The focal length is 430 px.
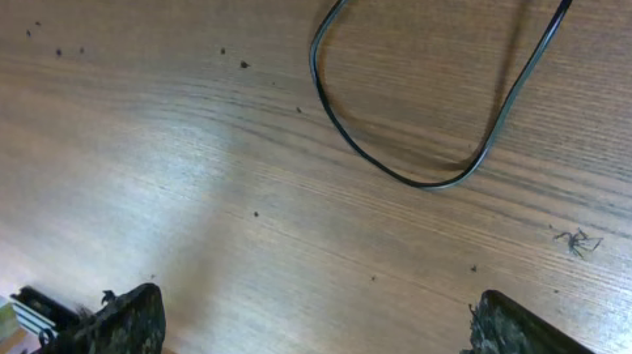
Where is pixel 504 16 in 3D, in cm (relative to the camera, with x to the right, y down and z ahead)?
(8.5, -7.3, 18.5)

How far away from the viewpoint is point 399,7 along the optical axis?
205 millimetres

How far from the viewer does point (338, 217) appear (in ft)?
0.92

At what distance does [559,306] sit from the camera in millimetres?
233

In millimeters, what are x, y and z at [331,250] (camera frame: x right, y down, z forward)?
(11, 50, 296)

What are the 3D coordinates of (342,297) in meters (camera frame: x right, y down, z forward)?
(0.019, 0.086, 0.311)

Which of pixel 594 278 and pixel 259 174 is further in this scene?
pixel 259 174

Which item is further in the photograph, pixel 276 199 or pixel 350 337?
pixel 350 337

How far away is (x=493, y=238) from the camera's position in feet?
0.77

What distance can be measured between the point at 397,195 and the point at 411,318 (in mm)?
92

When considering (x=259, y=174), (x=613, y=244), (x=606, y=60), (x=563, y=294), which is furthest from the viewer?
(x=259, y=174)

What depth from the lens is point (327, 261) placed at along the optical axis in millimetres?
303

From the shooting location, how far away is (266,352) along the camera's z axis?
0.39 metres

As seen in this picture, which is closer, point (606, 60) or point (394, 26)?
point (606, 60)

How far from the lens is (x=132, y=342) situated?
0.08 metres

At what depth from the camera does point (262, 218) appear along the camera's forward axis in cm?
31.7

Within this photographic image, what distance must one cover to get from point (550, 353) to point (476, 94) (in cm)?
16.1

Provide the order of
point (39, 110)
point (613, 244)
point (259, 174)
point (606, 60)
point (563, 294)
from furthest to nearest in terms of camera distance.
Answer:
1. point (39, 110)
2. point (259, 174)
3. point (563, 294)
4. point (613, 244)
5. point (606, 60)

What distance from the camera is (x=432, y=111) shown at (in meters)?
0.22

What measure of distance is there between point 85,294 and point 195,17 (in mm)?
404

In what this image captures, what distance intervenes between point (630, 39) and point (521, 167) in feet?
0.24

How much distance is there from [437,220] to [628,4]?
5.41 inches

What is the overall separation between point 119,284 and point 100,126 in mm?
190
